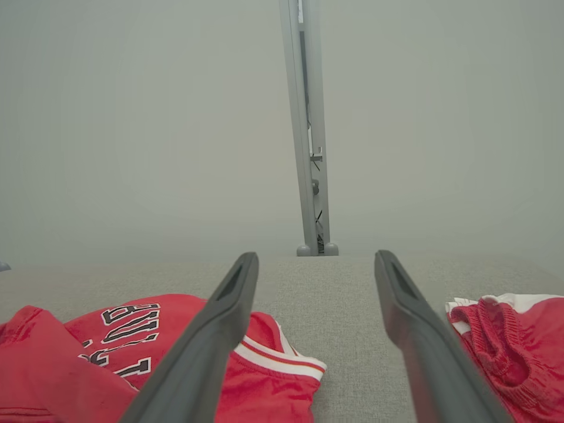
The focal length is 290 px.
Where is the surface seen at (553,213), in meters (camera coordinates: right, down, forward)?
(0.680, 0.002, 0.649)

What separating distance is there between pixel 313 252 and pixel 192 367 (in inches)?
29.63

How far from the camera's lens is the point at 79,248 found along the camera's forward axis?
2.933 ft

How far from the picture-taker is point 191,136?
73.8 cm

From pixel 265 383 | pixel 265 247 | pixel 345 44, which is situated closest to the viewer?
pixel 265 383

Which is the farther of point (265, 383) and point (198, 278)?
point (198, 278)

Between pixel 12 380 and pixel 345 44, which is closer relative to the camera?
pixel 12 380

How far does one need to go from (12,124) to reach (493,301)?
1082 mm

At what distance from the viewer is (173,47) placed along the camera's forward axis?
0.678 m

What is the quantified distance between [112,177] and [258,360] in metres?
0.737

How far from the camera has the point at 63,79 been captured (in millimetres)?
733

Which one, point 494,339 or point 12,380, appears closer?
point 494,339

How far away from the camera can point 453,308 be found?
28.5cm

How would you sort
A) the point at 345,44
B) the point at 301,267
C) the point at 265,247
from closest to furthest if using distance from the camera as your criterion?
the point at 301,267 < the point at 345,44 < the point at 265,247

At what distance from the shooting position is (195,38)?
665 millimetres

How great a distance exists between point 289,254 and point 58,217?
0.660 m

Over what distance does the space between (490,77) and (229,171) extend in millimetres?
629

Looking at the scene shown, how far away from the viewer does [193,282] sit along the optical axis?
450 mm

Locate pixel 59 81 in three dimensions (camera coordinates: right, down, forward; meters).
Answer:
(-0.521, -0.304, 0.736)

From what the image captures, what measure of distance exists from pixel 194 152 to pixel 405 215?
0.557m

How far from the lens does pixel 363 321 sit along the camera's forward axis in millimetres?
317

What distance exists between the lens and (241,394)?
22.2 centimetres

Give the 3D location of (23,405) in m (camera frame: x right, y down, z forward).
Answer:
(-0.221, 0.165, 0.243)
